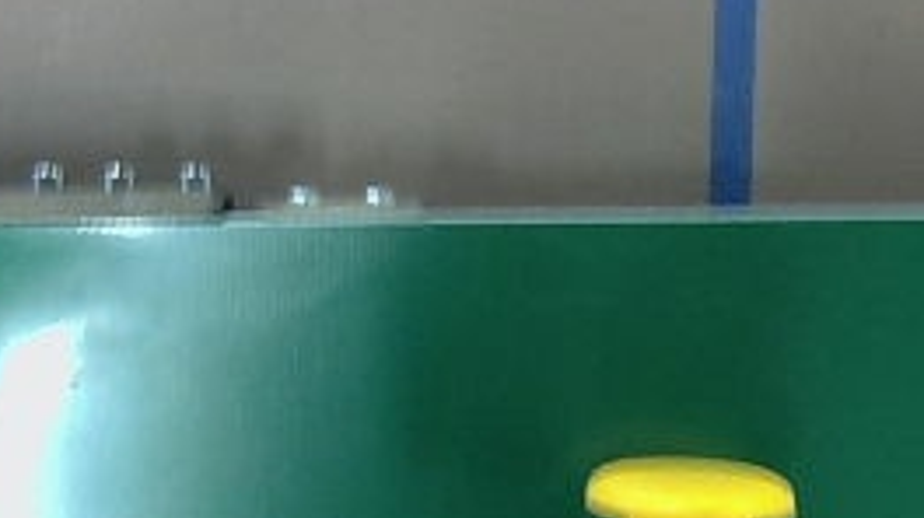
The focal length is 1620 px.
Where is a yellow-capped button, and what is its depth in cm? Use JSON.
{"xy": [698, 502], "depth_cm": 33.1}
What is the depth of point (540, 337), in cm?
33.9
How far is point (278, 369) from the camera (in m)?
0.338
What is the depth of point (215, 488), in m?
0.340
